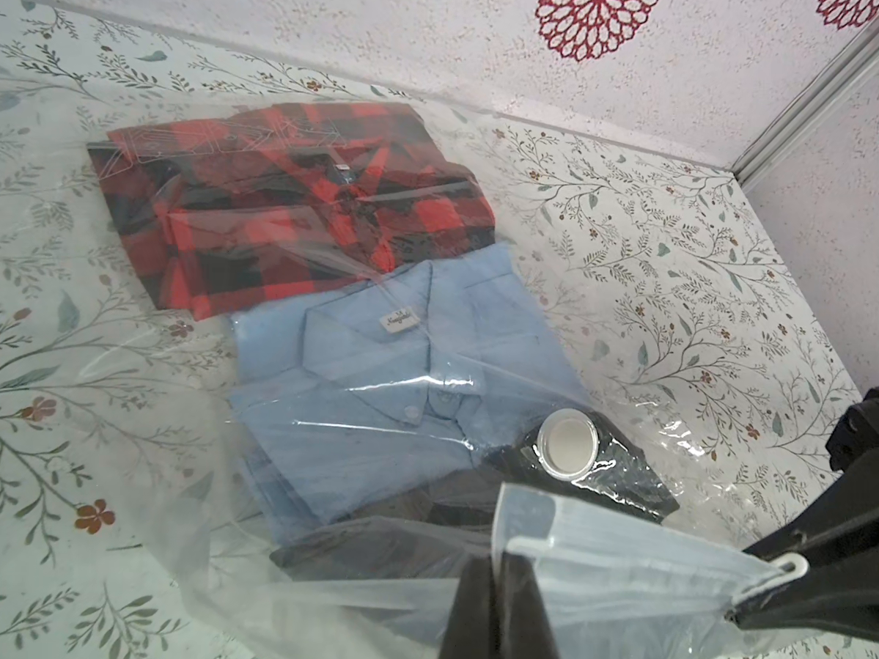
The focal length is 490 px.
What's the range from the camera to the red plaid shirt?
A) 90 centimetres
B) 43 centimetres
B
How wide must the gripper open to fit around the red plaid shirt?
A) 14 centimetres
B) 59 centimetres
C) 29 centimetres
C
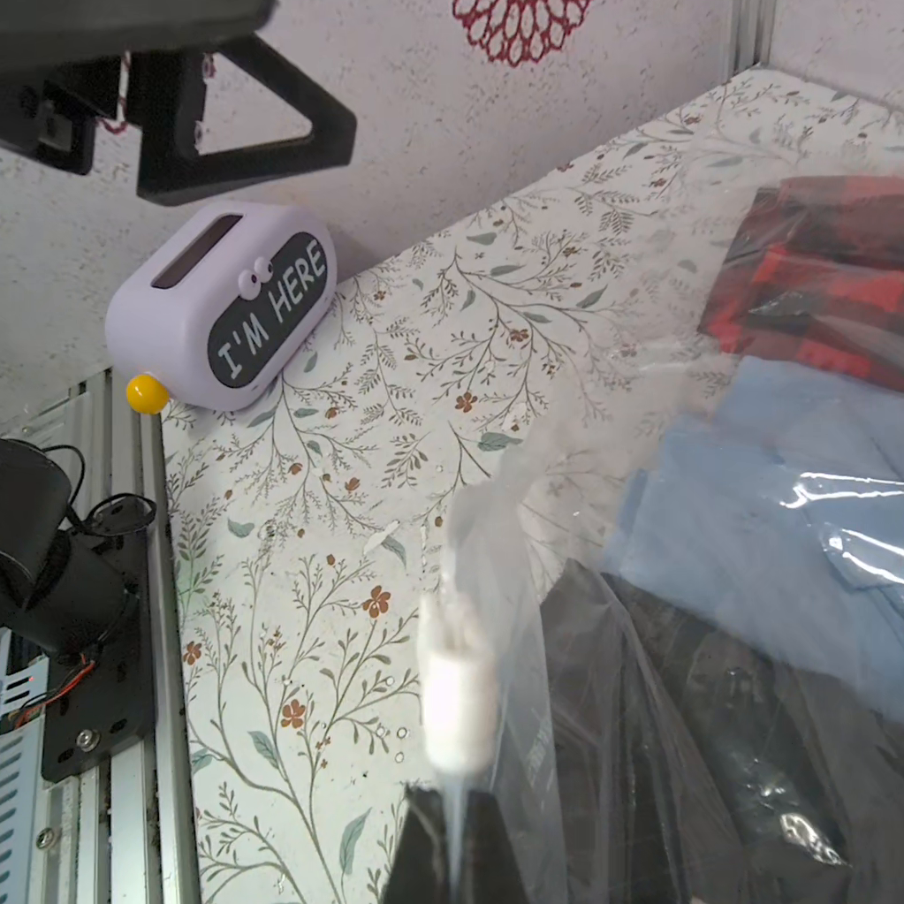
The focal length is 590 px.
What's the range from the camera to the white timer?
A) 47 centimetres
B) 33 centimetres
A
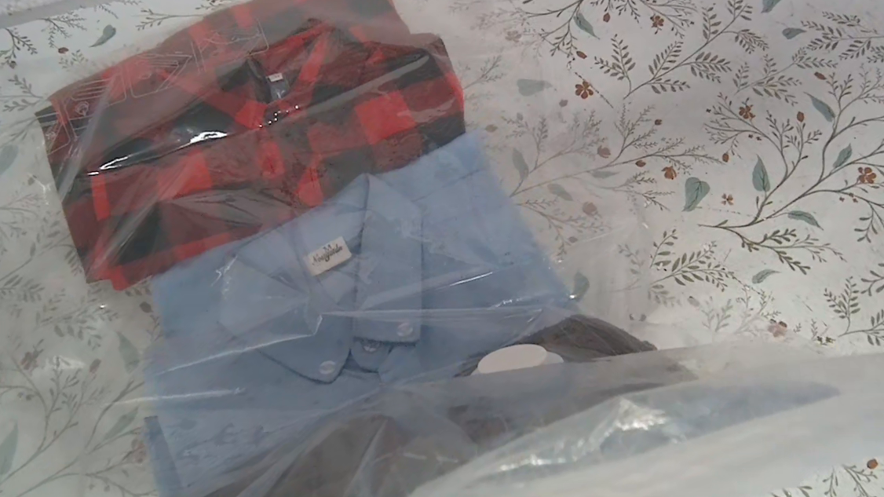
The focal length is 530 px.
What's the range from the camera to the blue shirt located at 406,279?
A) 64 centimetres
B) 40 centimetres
B
